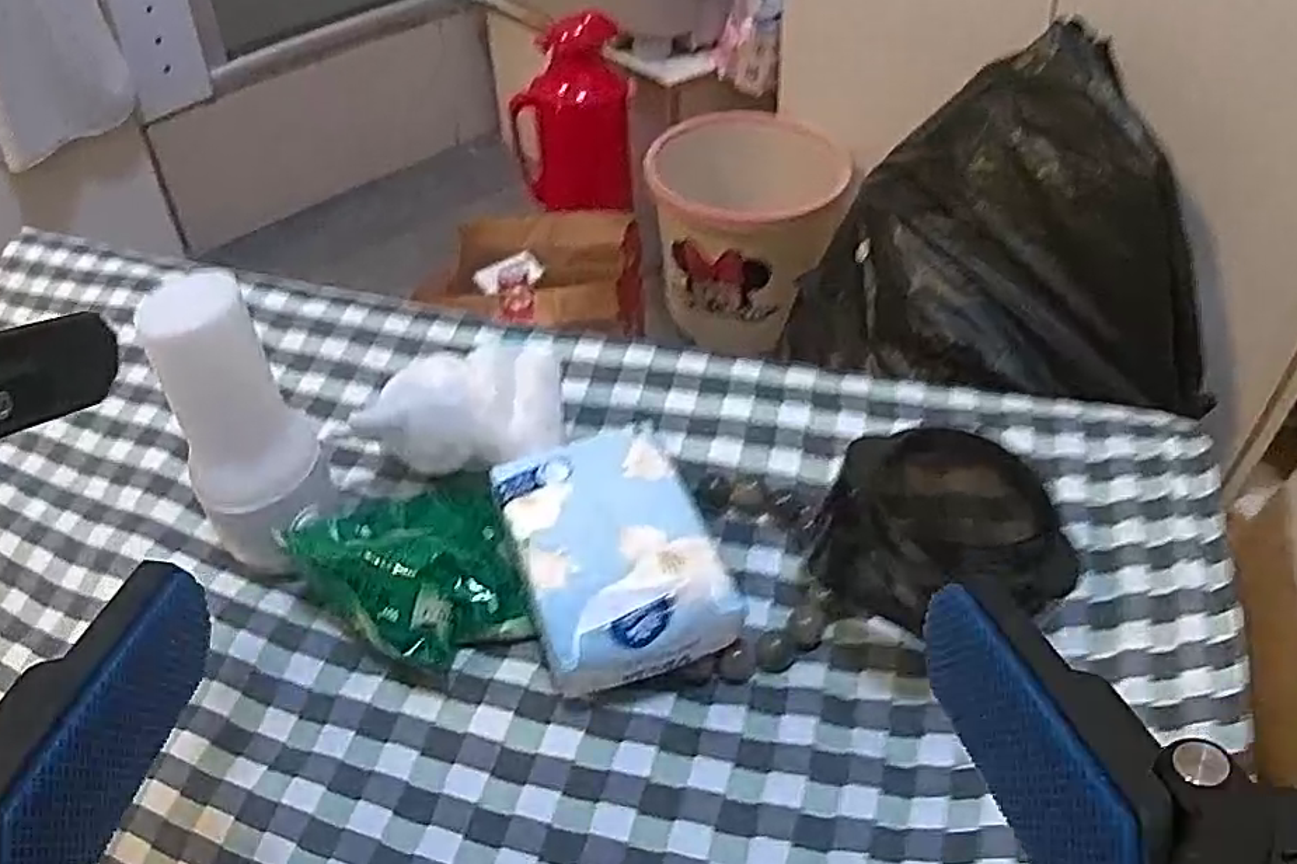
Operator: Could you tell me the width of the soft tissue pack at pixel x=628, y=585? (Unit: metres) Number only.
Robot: 0.051
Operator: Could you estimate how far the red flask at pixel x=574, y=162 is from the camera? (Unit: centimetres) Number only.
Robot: 104.6
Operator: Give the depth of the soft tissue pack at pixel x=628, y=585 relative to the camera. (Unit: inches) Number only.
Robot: 8.6
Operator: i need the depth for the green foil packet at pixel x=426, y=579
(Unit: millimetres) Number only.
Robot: 230
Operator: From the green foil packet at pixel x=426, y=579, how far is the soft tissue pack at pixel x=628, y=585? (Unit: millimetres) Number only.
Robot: 56
